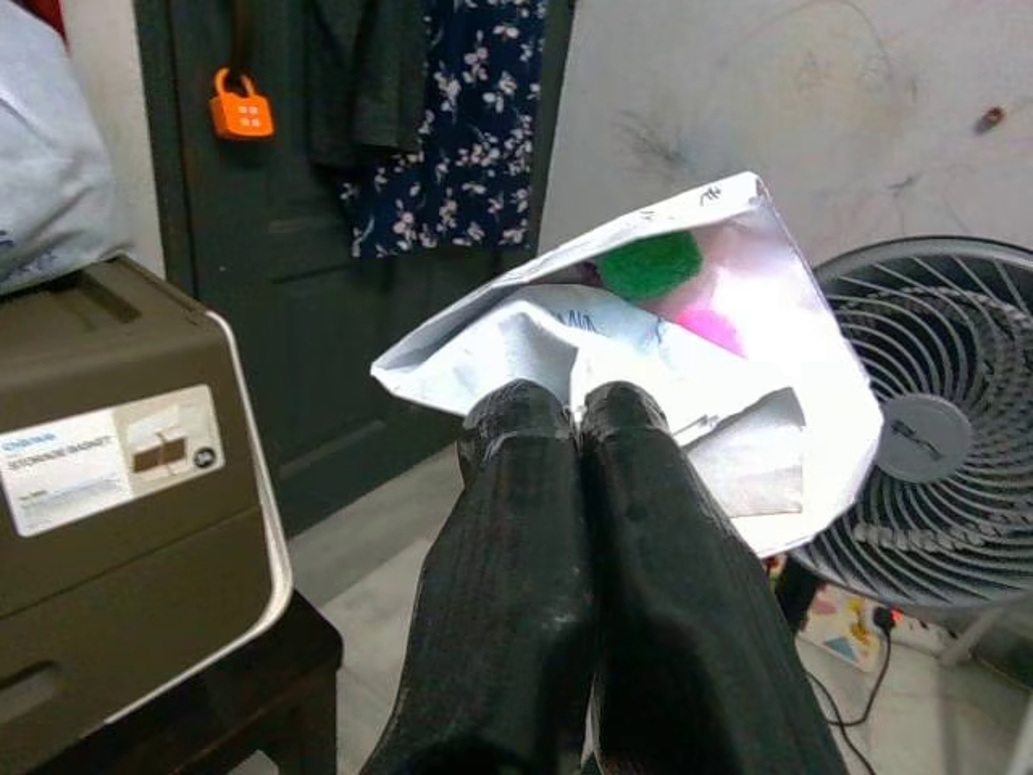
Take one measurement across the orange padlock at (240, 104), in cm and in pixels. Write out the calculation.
True span ≈ 6.3 cm
Edge pixels: (210, 104), (268, 104)
Span in pixels = 268 - 210 = 58 px
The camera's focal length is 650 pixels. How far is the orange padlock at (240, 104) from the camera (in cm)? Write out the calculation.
Distance from the camera = focal length * true span / span in pixels = 650 * 6.3 / 58 = 70.6 cm
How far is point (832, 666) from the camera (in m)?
1.023
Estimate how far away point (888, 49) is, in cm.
95.8
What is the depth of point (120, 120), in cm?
68.8
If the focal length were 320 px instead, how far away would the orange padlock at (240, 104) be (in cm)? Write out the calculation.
Distance from the camera = focal length * true span / span in pixels = 320 * 6.3 / 58 = 34.8 cm
